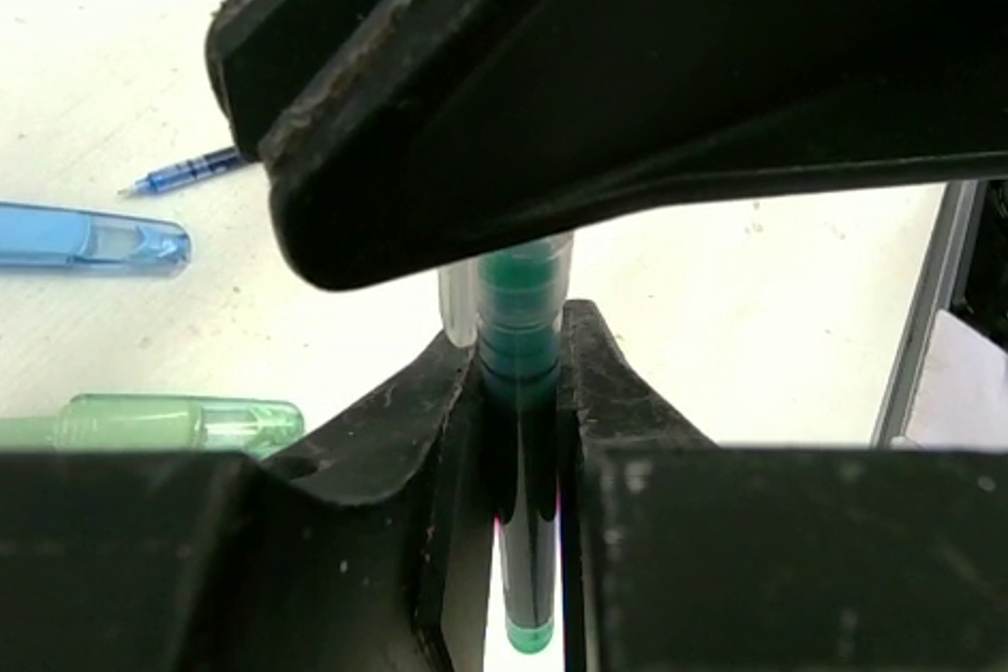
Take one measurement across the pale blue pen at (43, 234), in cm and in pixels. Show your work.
True size ≈ 2.6 cm
Endpoints: (42, 271), (44, 207)
Size in the image = √((44 - 42)² + (271 - 207)²) = 64 px
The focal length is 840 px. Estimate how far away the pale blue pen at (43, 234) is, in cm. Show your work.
Distance from the camera = focal length · true size / size in the image = 840 · 2.6 / 64 = 34.1 cm
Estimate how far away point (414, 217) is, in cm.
6.3
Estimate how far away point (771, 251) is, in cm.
46.6
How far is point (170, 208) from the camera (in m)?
0.367
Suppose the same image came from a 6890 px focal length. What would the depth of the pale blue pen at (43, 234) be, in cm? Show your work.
Distance from the camera = focal length · true size / size in the image = 6890 · 2.6 / 64 = 279.9 cm
